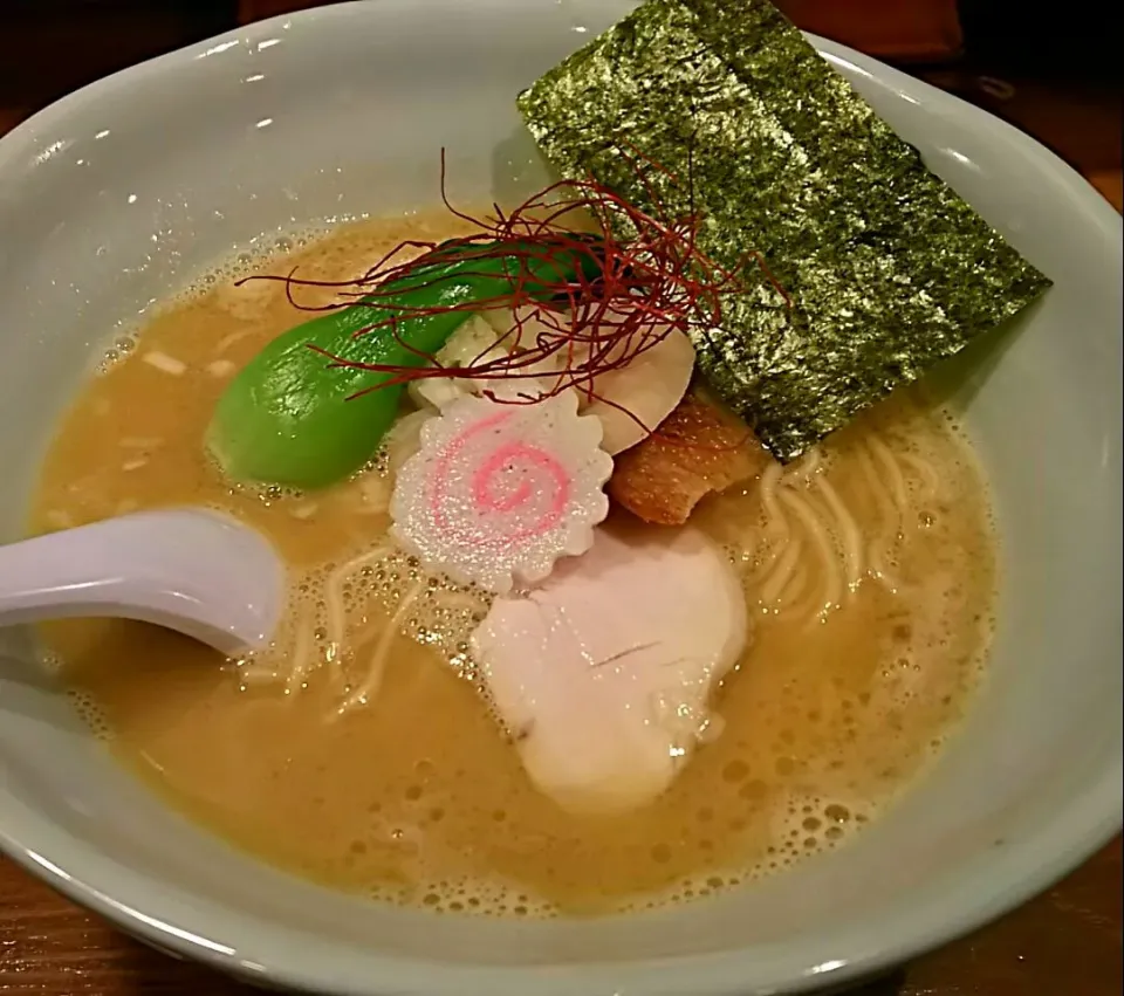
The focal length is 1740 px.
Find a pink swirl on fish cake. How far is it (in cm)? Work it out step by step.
Location: (501, 489)
Edges: (396, 534), (600, 450)
Size in pixels = sqrt((600 - 396)^2 + (534 - 450)^2) = 221 px
Actual size: about 3.8 cm
Distance from the camera = focal length * actual size / size in pixels = 1740 * 3.8 / 221 = 29.9 cm
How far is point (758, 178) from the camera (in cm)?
31.8
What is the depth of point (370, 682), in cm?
29.3
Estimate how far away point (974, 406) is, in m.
0.316
